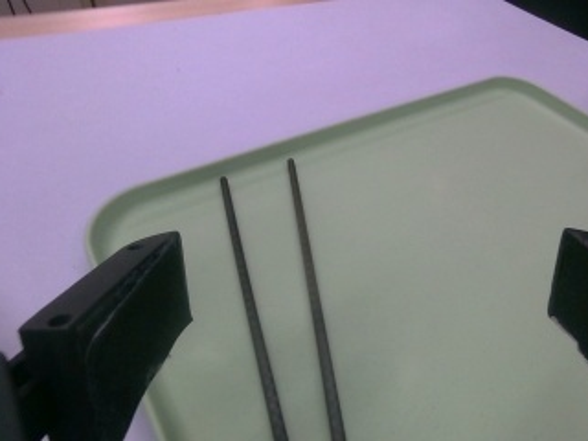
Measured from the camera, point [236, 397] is 163 mm away.
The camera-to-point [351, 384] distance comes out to 168 mm.
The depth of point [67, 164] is 250 mm.
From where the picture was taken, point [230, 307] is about 190 mm away.
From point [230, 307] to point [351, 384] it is 65 mm.
